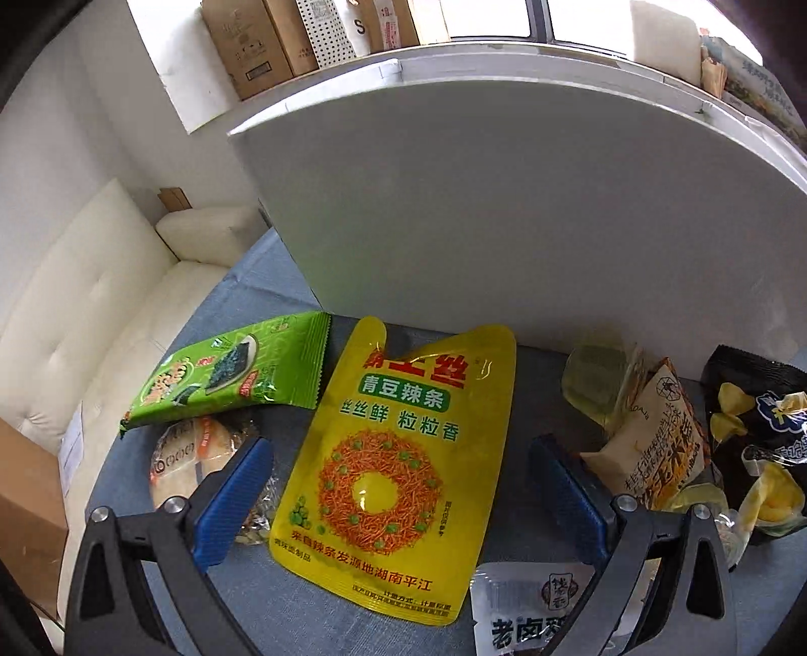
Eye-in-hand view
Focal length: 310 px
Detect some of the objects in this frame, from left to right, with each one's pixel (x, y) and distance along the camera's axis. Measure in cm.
brown cardboard box: [173, 199], 79.6 cm
round packaged bread: [190, 450], 13.2 cm
green snack package: [279, 360], 14.2 cm
yellow snack bag: [386, 504], 10.4 cm

